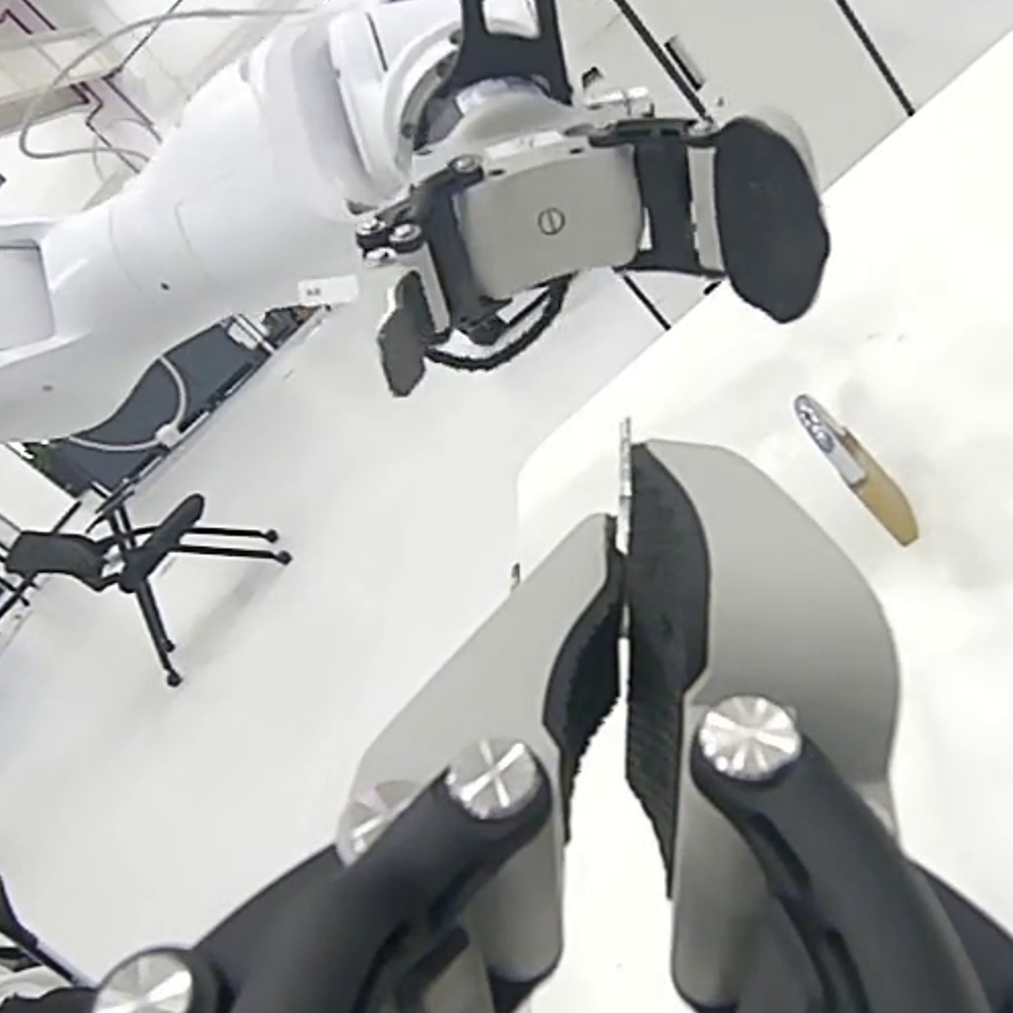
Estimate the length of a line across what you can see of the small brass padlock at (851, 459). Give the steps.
True size ≈ 6.9 cm
Opposite edges: (798, 396), (917, 538)
Apparent size = √((917 - 798)² + (538 - 396)²) = 185 px
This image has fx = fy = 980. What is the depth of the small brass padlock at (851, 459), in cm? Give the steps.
Distance = focal length · true size / apparent size = 980 · 6.9 / 185 = 36.6 cm
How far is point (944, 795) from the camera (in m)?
0.281
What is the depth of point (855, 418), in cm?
44.9
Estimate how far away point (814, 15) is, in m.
1.906
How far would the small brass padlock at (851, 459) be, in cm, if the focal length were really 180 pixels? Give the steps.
Distance = focal length · true size / apparent size = 180 · 6.9 / 185 = 6.7 cm
